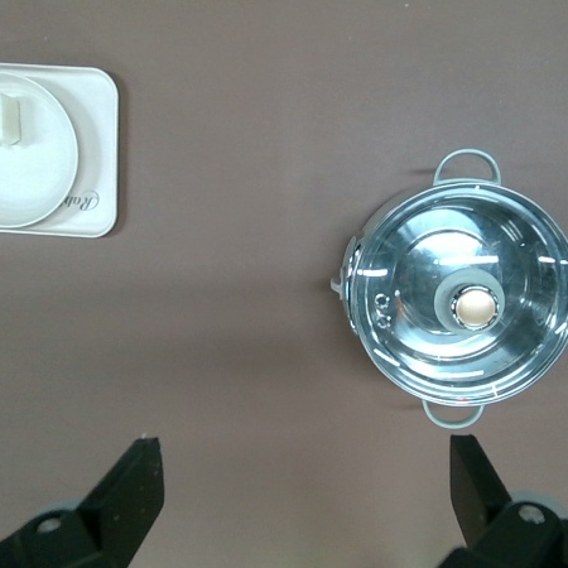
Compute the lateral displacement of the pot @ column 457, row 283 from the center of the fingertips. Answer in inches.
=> right: 5.2 in
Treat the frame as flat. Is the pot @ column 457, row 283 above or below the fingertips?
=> above
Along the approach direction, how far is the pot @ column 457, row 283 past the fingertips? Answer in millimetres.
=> 322 mm
